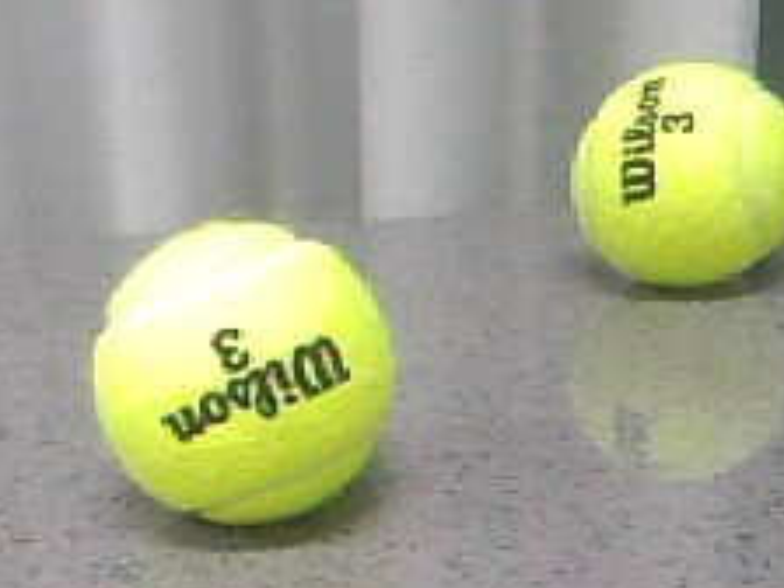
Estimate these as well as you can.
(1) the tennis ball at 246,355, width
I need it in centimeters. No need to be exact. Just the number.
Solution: 6
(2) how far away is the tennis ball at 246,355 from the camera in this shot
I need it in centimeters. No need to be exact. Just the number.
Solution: 36
